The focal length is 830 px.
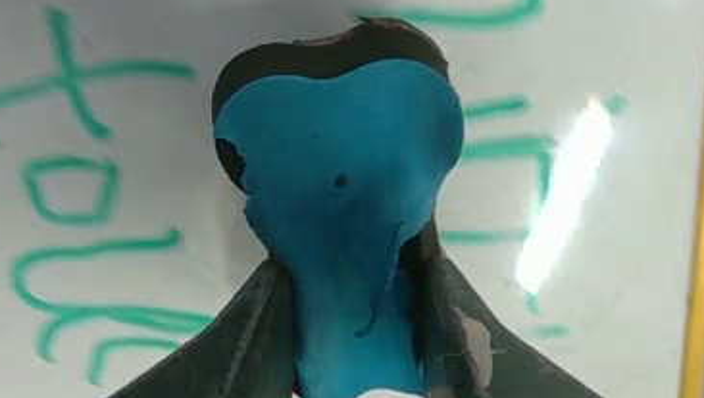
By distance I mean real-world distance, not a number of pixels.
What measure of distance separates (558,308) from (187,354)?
12.5cm

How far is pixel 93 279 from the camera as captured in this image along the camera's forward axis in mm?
195

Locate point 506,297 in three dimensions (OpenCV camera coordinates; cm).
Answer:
(3.8, 2.4, 20.2)

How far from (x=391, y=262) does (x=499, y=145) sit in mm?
57

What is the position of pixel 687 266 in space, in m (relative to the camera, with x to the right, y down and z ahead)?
(0.079, 0.016, 0.194)

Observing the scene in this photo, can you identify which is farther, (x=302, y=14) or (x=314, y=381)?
(x=302, y=14)

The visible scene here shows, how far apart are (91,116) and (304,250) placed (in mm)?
69

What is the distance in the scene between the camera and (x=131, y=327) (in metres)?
0.202

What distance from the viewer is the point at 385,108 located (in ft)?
0.405

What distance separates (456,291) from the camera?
0.405 ft

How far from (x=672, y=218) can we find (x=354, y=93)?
0.328 feet

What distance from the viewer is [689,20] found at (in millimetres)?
164

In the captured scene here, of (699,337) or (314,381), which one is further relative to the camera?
(699,337)

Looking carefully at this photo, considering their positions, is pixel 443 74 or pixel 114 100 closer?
pixel 443 74

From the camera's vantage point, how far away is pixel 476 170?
7.20 inches

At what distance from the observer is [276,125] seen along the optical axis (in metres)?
0.124

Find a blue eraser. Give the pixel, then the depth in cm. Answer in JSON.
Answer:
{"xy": [337, 170], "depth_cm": 12.8}

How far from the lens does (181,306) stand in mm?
200
